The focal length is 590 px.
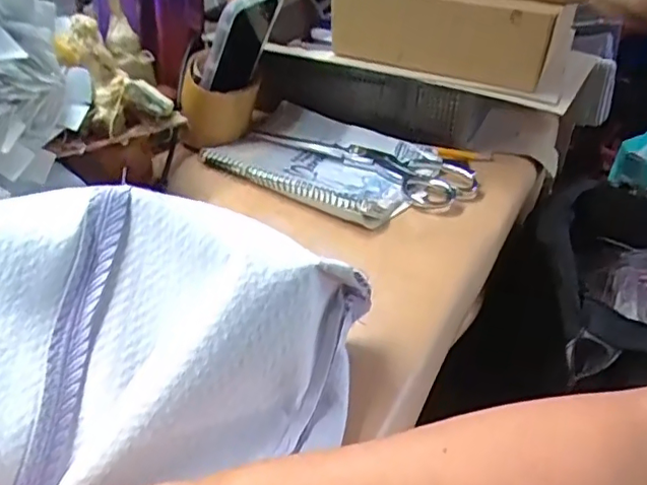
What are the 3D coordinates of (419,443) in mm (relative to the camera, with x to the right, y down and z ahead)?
(41, 85, 248)

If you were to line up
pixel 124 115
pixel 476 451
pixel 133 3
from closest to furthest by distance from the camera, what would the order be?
pixel 476 451 < pixel 124 115 < pixel 133 3

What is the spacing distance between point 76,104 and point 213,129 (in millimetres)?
161

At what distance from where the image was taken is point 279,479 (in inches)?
9.70

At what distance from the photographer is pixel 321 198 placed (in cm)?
51.2

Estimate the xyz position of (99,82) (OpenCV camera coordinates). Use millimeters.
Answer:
(-179, -127, 467)

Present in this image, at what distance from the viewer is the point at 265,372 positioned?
0.30 m

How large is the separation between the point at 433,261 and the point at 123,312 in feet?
0.84

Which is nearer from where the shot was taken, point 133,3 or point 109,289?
point 109,289

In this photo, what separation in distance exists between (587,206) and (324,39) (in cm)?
33.1

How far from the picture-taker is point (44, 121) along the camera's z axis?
436mm

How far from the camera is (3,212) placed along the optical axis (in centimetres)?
30.3

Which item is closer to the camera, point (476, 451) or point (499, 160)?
point (476, 451)

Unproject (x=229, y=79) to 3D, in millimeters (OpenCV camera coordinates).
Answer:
(-105, -181, 654)

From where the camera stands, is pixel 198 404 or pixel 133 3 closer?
pixel 198 404

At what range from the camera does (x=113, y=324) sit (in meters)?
0.31

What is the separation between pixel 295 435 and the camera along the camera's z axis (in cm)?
31.7

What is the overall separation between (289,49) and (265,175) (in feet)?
0.47

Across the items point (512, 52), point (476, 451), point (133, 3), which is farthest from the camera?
point (512, 52)

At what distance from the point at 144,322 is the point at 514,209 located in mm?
388

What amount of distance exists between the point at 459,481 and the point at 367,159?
389 mm

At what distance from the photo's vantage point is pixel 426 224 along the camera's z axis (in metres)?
0.53

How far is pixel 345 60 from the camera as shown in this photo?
564mm
